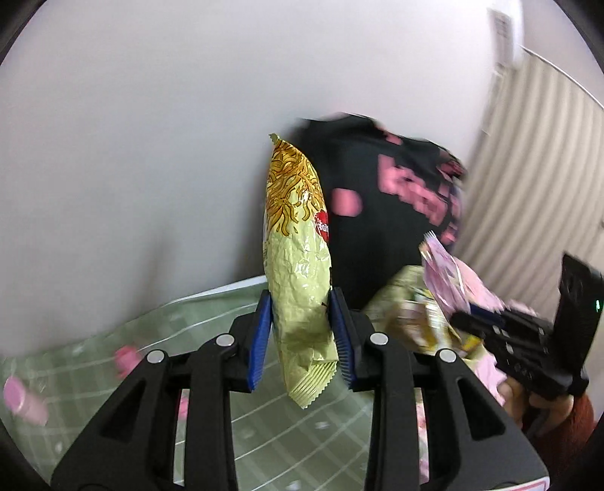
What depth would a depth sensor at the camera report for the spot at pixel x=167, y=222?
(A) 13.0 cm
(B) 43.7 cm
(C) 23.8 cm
C

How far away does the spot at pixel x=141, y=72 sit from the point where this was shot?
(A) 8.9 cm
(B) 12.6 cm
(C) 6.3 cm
B

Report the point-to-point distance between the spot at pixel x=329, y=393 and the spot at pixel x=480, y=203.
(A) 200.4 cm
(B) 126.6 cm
A

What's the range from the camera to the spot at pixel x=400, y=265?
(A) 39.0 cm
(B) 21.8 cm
A

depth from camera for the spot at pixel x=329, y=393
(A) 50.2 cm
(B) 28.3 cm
B

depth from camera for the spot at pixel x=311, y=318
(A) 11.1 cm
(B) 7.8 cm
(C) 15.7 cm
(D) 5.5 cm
A

